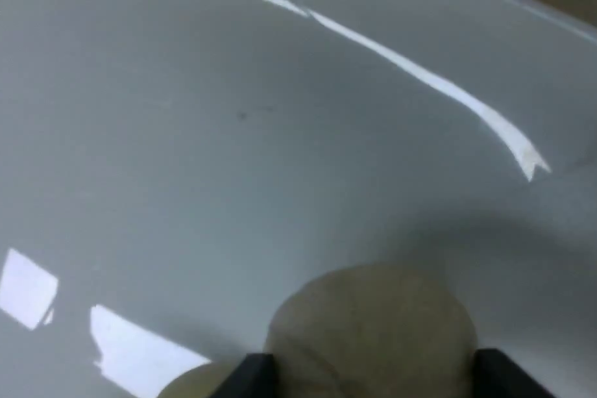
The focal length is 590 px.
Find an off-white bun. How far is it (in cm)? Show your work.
Position in the image: (370, 343)
Edges: (278, 366), (470, 366)
Size in the image = 470 - 278 = 192 px
Physical size ≈ 3.7 cm
Distance from the camera = focal length * physical size / size in the image = 590 * 3.7 / 192 = 11.4 cm
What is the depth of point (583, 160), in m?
0.132
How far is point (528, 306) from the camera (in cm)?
14.0
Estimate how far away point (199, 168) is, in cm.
16.1
